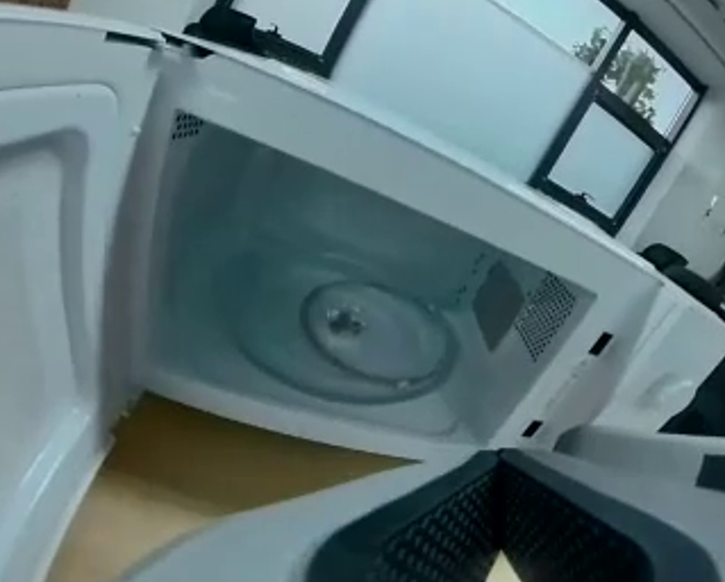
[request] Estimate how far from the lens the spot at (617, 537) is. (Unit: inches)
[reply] 2.0 inches
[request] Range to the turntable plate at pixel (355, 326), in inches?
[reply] 14.8 inches
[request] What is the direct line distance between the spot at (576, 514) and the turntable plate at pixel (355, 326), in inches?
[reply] 12.6 inches
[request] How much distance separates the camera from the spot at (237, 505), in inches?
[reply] 8.6 inches
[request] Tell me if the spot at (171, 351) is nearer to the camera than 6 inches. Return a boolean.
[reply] false
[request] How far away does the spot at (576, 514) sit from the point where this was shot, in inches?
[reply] 2.5 inches
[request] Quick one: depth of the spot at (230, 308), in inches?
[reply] 13.3 inches
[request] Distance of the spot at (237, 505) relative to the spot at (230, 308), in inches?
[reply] 7.0 inches
